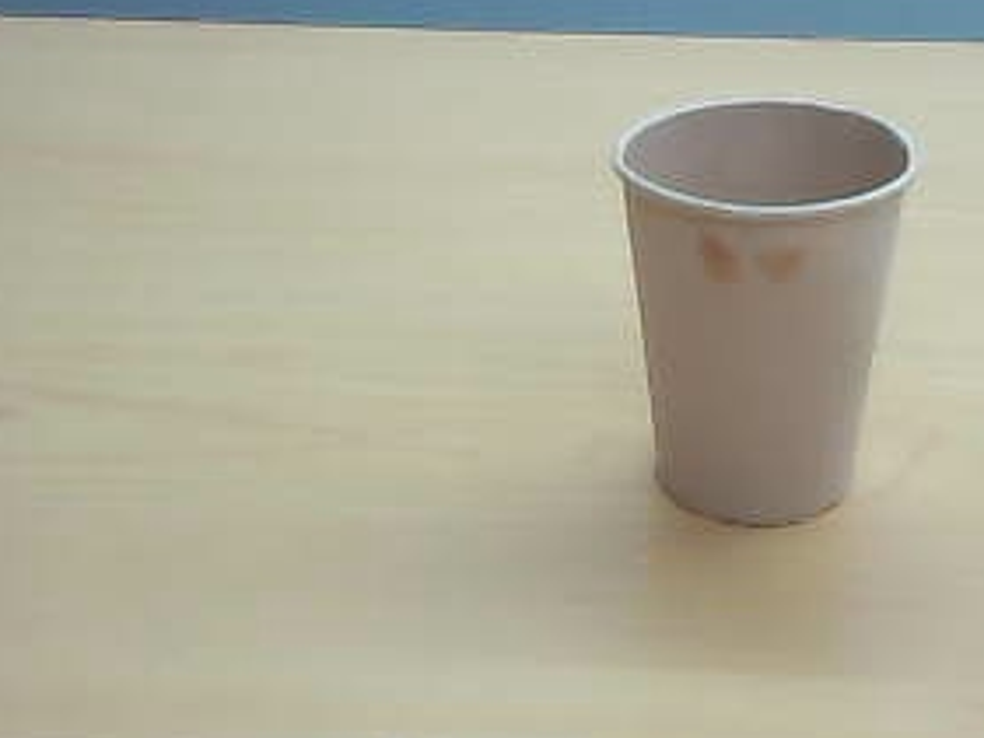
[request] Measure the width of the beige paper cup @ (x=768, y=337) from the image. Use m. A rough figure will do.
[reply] 0.06 m.
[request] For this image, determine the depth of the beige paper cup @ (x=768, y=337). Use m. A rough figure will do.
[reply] 0.38 m.
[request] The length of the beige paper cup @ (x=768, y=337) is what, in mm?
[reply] 112 mm.
